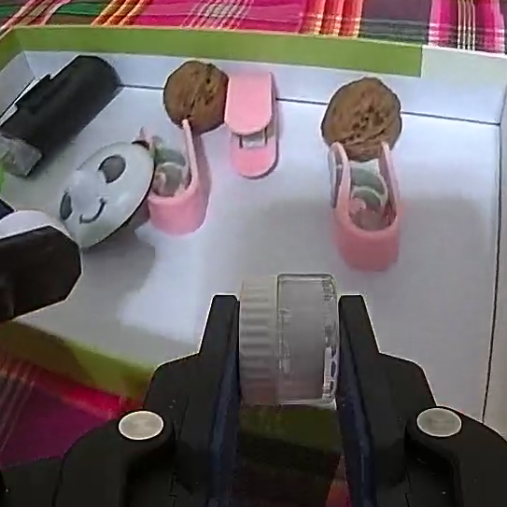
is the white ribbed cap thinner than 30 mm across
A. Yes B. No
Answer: A.
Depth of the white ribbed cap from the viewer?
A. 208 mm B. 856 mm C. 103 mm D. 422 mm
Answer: C.
